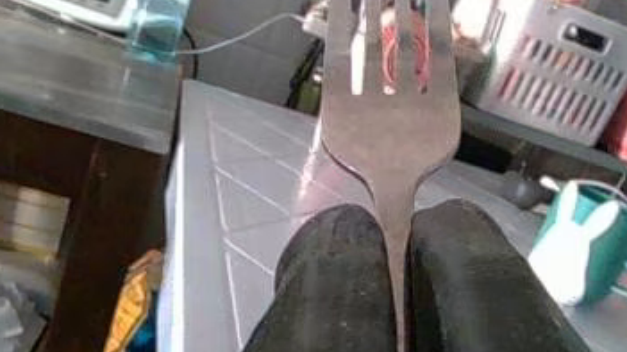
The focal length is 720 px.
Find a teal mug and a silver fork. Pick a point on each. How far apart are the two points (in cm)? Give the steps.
Teal mug: pixel (593, 231), depth ≈ 61.3 cm
Silver fork: pixel (392, 133), depth ≈ 11.8 cm
Difference in the image plane ≈ 22.8 cm
Depth difference = 61.3 - 11.8 = 49.5 cm
Straight-line distance = sqrt(difference in the image plane^2 + depth difference^2) = sqrt(22.8^2 + 49.5^2) = 54.5 cm
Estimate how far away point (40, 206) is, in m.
1.240
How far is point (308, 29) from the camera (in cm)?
114.1
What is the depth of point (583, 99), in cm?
112.4
